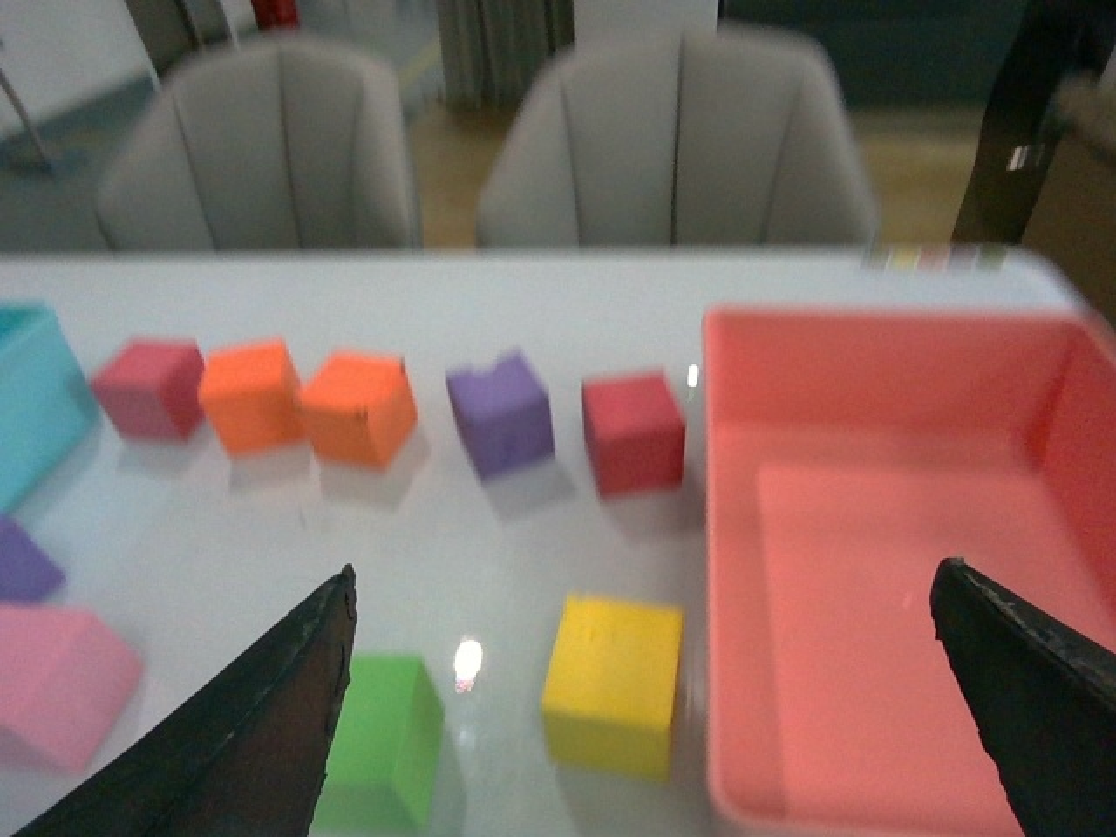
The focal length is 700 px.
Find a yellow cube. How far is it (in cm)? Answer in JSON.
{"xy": [611, 686], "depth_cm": 33.2}
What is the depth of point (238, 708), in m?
0.07
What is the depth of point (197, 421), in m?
0.60
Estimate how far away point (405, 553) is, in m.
0.49
